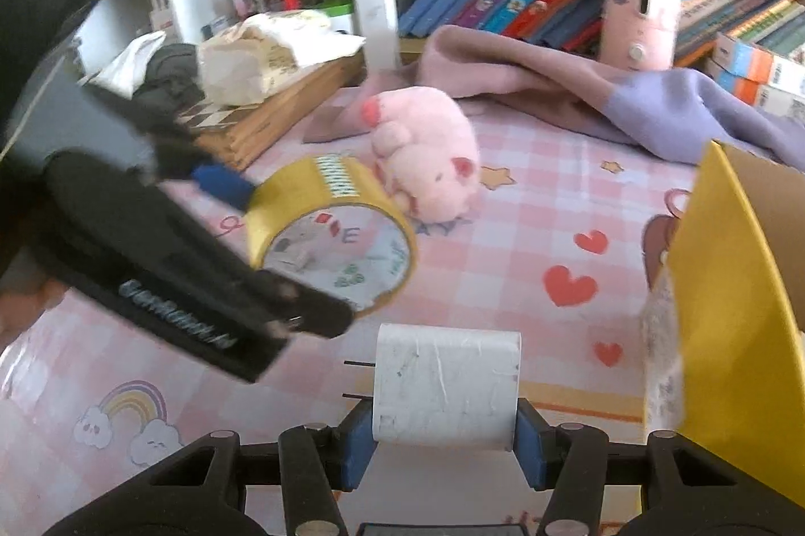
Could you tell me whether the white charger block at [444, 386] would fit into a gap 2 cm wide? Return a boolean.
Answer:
False
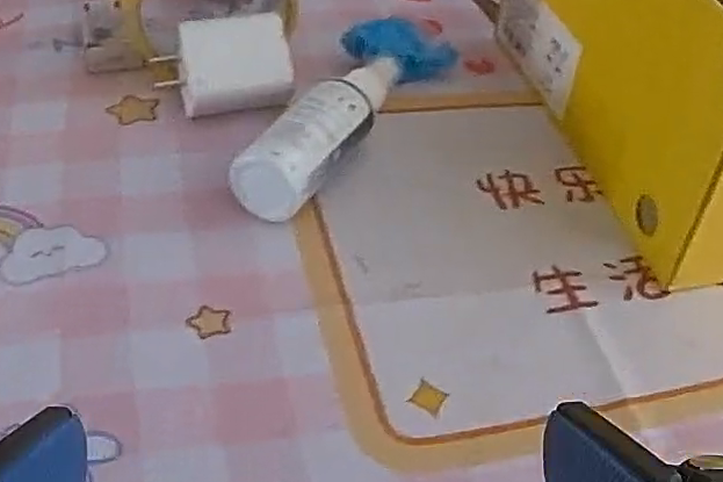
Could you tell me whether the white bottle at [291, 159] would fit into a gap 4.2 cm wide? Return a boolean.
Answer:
True
